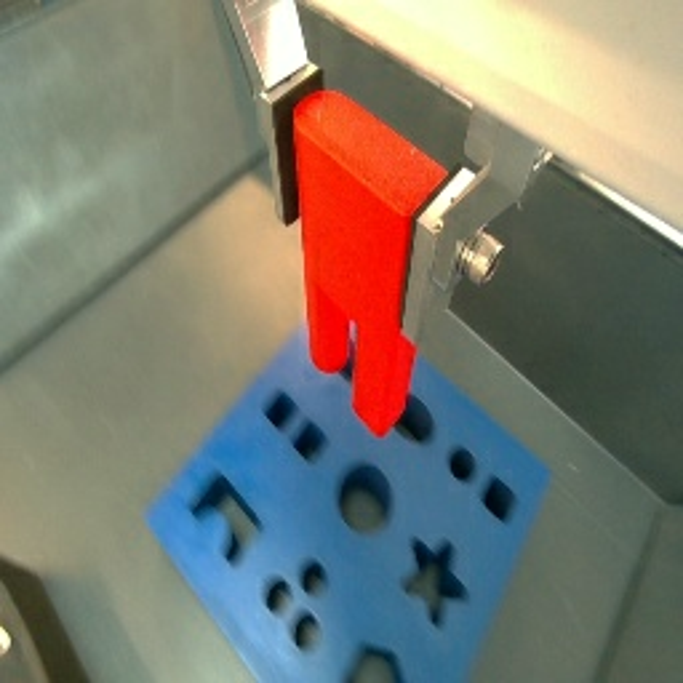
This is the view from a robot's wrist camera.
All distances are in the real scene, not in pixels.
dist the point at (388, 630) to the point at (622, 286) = 267 millimeters
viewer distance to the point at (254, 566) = 304 millimeters
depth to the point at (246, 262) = 489 millimeters
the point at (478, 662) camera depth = 323 millimeters
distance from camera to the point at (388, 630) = 287 millimeters
